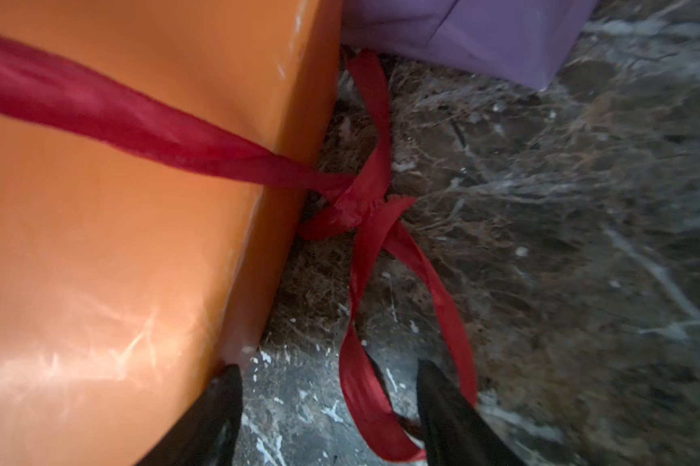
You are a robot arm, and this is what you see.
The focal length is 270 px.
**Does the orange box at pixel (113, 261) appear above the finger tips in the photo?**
yes

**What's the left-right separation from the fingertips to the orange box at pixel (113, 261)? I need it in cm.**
6.3cm left

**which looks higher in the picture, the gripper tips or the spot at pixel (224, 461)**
the gripper tips

